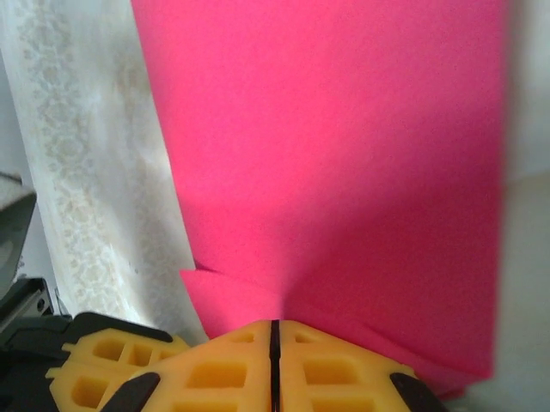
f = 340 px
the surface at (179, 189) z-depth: 0.126 m
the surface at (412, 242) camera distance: 0.061 m
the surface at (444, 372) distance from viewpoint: 0.062 m
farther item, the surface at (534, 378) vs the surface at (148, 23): the surface at (148, 23)
